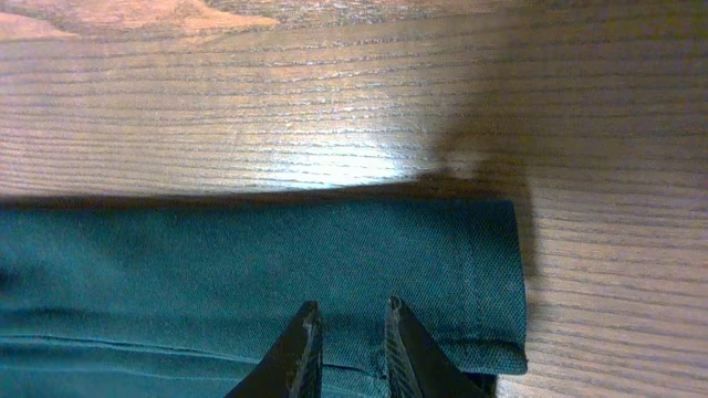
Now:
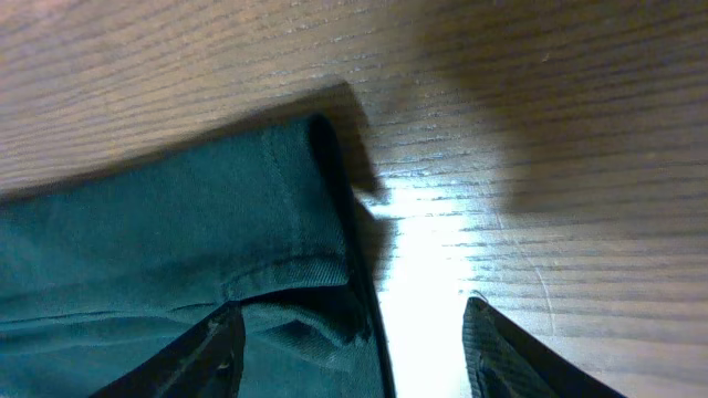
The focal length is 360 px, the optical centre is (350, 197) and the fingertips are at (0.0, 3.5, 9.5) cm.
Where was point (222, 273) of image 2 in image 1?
[372, 339]
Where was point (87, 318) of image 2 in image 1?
[156, 351]
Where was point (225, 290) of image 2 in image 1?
[376, 358]
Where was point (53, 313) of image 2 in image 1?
[116, 339]
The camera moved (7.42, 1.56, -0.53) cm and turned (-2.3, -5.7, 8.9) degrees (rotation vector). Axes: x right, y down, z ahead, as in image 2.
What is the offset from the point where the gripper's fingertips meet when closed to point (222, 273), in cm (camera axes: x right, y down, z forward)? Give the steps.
In image 1: (372, 339)
Lens distortion: small
Corrected for the turn = (372, 339) rotated by (2.3, 5.7, -8.9) degrees = (428, 317)
Parallax in x = 428 − 222 = 206 px
Pixels from centre = 428 − 350 = 78 px
Depth = (focal length × move right − pixels from centre × move ahead) ÷ parallax = (360 × 7.42 − 78 × (-0.53)) ÷ 206 = (2671.2 − (-41.34)) ÷ 206 = 2712.54 ÷ 206 = 13.2 cm
Right of the camera = (x − centre x) × depth ÷ focal length = (222 − 350) × 13.2 ÷ 360 = -4.7 cm
Down from the camera = (y − centre y) × depth ÷ focal length = (273 − 197) × 13.2 ÷ 360 = 2.8 cm
Offset = (right, down, depth) − fingertips = (-4.7, 2.8, 13.2) − (0.0, 3.5, 9.5) = (-4.7, -0.7, 3.7) cm
Between the fingers? no
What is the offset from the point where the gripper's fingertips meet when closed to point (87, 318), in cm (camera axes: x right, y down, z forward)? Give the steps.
In image 1: (156, 351)
Lens distortion: small
Corrected for the turn = (156, 351) rotated by (2.3, 5.7, -8.9) degrees = (226, 352)
Parallax in x = 226 − 87 = 139 px
Pixels from centre = 226 − 350 = -124 px
Depth = (focal length × move right − pixels from centre × move ahead) ÷ parallax = (360 × 7.42 − (-124) × (-0.53)) ÷ 139 = (2671.2 − 65.72) ÷ 139 = 2605.48 ÷ 139 = 18.7 cm
Right of the camera ≈ -13.8 cm
Down from the camera ≈ 6.4 cm
Offset = (right, down, depth) − fingertips = (-13.8, 6.4, 18.7) − (0.0, 3.5, 9.5) = (-13.8, 2.9, 9.2) cm
Between the fingers? no
